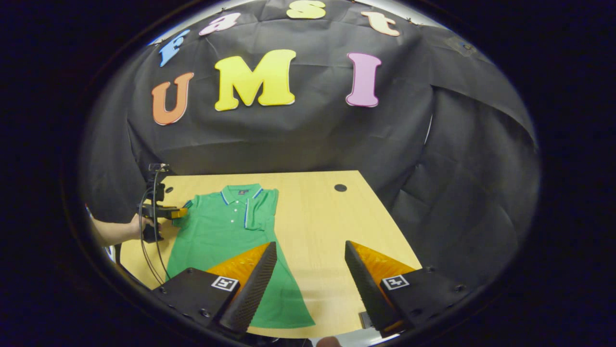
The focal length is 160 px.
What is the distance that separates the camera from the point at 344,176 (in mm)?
734

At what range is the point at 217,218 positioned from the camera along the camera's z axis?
17.76 inches

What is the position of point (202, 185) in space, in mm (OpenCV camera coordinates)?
(-507, 45, 614)

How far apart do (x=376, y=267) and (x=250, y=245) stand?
387 mm

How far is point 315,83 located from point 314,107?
0.402 feet

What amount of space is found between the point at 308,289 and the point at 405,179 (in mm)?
848

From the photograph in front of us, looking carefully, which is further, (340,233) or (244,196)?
(244,196)

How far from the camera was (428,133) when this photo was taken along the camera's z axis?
61.3 centimetres

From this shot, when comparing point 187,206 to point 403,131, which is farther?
point 403,131

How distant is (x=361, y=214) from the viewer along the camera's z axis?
501 millimetres

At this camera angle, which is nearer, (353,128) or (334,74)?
(334,74)

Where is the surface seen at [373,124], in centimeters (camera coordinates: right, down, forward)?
(29.7, -27.3, 62.2)

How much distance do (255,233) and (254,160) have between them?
406 mm

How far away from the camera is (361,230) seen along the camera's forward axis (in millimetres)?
436

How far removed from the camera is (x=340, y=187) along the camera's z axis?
2.127 ft

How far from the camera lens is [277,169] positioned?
0.737 metres

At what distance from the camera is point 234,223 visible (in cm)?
44.1

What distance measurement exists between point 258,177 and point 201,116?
1.438 feet

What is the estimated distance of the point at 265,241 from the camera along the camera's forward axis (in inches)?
15.62

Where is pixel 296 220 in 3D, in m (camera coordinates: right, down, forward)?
(-0.039, 0.158, 0.477)

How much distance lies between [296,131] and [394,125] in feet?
1.537

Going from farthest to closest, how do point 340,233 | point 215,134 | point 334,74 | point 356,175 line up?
1. point 356,175
2. point 215,134
3. point 334,74
4. point 340,233

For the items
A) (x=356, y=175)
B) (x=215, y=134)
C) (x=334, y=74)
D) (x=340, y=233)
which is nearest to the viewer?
(x=340, y=233)
